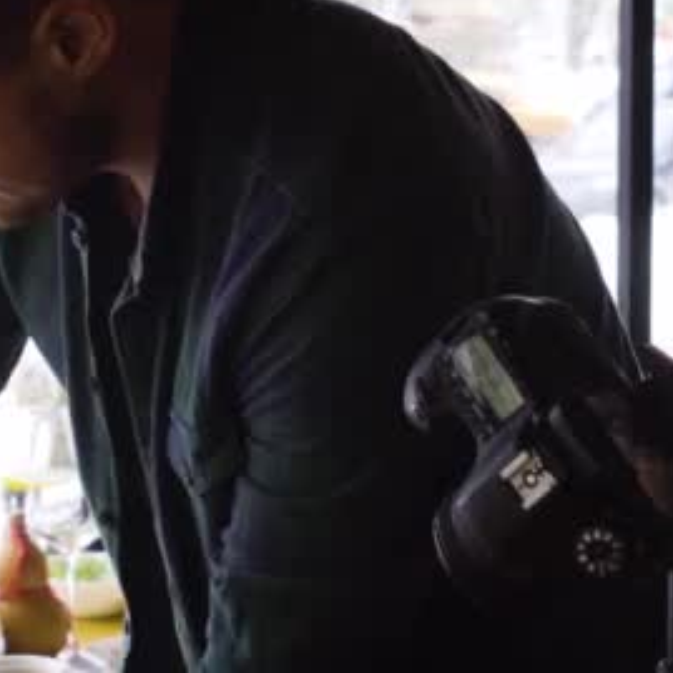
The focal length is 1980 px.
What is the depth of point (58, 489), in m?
2.406
